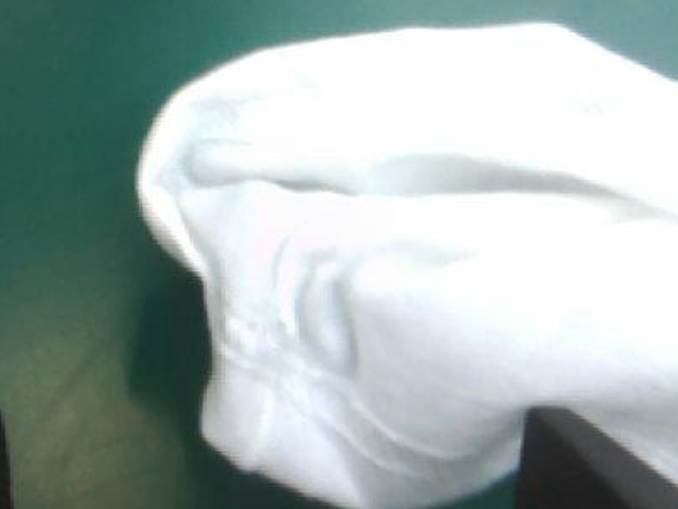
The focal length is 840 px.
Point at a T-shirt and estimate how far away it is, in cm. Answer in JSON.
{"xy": [489, 307], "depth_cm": 11.6}
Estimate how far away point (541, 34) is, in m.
0.139
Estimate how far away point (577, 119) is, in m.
0.129
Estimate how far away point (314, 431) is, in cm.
12.5
